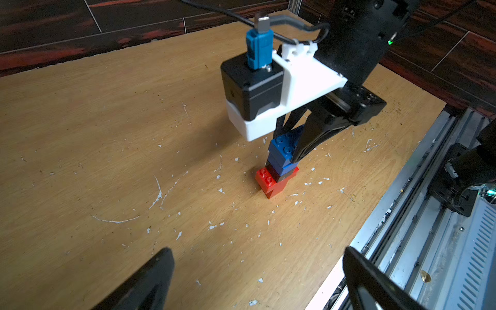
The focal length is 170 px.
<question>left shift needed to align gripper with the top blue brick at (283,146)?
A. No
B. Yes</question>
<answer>A</answer>
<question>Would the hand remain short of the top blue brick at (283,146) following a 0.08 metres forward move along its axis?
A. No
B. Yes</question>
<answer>B</answer>
